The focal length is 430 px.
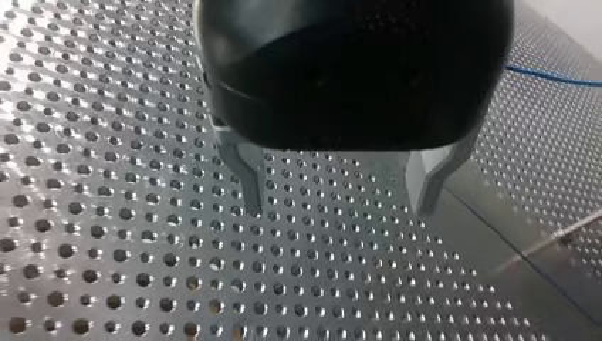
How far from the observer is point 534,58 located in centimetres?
74.2

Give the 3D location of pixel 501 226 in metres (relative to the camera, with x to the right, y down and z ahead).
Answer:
(0.194, 0.042, 0.430)

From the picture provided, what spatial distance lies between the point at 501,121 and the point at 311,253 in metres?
0.37

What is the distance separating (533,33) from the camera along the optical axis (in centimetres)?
81.5

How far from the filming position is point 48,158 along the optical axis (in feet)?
0.88

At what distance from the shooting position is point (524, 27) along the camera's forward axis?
2.672 feet

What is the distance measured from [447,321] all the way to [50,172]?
296 millimetres

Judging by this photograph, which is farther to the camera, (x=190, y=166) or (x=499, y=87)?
(x=499, y=87)

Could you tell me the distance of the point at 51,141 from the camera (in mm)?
275

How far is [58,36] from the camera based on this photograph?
1.069 ft

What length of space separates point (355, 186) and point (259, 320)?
5.93 inches

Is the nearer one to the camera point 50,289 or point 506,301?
point 50,289

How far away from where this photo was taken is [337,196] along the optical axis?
0.36 metres

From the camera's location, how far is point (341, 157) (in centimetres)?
38.5

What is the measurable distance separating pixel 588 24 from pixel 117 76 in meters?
0.97

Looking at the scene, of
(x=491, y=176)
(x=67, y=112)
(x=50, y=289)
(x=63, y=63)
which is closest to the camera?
(x=50, y=289)

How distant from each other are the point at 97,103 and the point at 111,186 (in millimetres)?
72

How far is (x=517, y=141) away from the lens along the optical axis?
0.54 meters

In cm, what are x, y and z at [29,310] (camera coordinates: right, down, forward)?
(-14.1, 6.4, 21.9)

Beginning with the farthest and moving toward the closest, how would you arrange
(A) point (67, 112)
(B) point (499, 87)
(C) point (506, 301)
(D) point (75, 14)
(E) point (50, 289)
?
(B) point (499, 87), (C) point (506, 301), (D) point (75, 14), (A) point (67, 112), (E) point (50, 289)

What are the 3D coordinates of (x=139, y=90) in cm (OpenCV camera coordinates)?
(-12.7, -7.2, 33.1)

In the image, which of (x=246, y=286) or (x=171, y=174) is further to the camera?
(x=171, y=174)

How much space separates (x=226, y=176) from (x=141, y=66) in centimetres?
11.7
